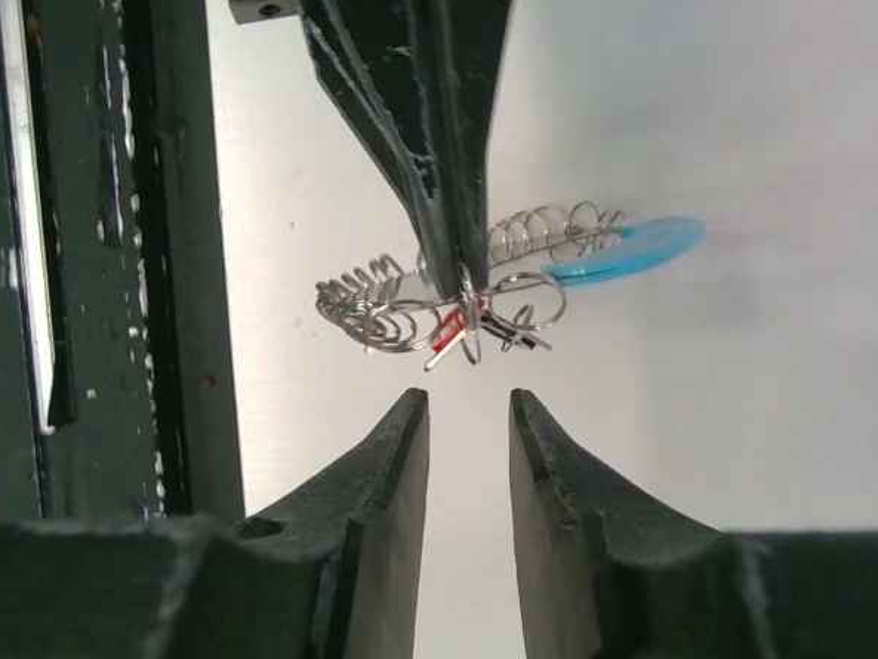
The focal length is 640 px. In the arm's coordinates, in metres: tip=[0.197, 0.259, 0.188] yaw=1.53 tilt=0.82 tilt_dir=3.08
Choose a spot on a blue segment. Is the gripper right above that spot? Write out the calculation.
Blue segment: at (655, 240)
Going straight down, the gripper lands at: (461, 338)
Gap right in the image ≈ 0.101 m
Gap up in the image ≈ 0.050 m
Image right, in the arm's axes = (cos(yaw), sin(yaw)) = (cos(1.53), sin(1.53)) = (0.041, 0.999)
Image up, in the arm's axes = (-sin(yaw), cos(yaw)) = (-0.999, 0.041)
Move = gap right × image right + gap up × image up = 0.101 × (0.041, 0.999) + 0.050 × (-0.999, 0.041) = (-0.046, 0.103) m
Target = tip + move = (0.197, 0.259) + (-0.046, 0.103) = (0.151, 0.362) m
Length of the move = √((-0.046)² + 0.103²) = 0.113 m
Lined up (within 0.02 m)? 0.113 ≥ 0.02, so no
